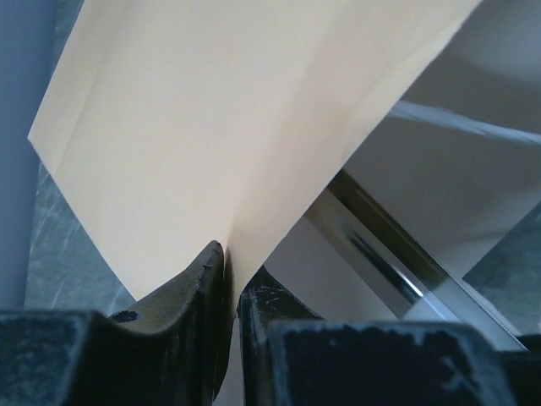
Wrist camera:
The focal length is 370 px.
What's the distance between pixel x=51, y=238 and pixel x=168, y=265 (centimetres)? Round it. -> 32 centimetres
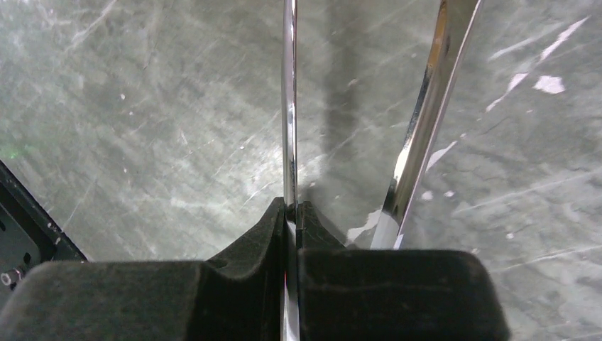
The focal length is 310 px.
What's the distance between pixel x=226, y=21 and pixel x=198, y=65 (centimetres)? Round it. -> 3 centimetres
